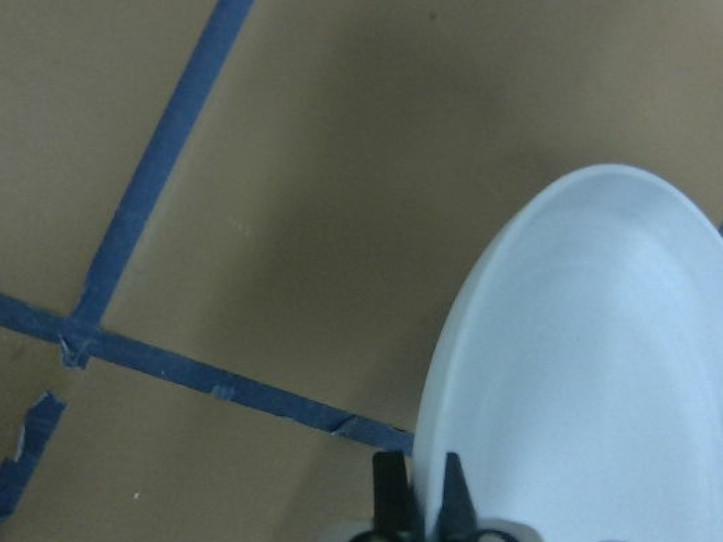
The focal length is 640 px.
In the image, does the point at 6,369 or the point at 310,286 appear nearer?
the point at 6,369

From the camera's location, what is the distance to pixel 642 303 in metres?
0.221

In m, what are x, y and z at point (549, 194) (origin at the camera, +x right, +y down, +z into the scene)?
(0.055, -0.022, 0.186)

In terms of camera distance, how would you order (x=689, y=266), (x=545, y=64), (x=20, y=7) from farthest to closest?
1. (x=545, y=64)
2. (x=689, y=266)
3. (x=20, y=7)

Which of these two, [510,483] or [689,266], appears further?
[689,266]

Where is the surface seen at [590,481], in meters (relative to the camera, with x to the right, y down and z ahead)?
(0.075, 0.069, 0.210)

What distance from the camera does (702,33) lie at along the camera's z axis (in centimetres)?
27.2

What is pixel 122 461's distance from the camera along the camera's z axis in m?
0.222

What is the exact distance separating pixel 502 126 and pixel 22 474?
209 millimetres

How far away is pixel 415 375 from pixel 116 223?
12.6 cm

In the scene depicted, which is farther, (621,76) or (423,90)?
(621,76)

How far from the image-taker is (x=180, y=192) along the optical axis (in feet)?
0.685

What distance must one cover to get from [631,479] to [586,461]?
0.022 metres

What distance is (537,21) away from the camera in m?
0.242

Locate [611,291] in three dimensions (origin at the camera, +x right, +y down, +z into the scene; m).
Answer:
(0.083, 0.007, 0.214)

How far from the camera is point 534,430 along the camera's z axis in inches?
7.86

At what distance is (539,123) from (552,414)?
11.5 cm

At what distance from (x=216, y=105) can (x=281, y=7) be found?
38mm

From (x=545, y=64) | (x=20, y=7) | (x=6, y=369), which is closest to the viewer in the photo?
(x=20, y=7)

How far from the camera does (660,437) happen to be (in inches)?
8.97

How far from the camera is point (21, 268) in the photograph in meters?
0.197

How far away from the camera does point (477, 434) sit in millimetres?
186

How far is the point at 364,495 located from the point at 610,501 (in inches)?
3.74
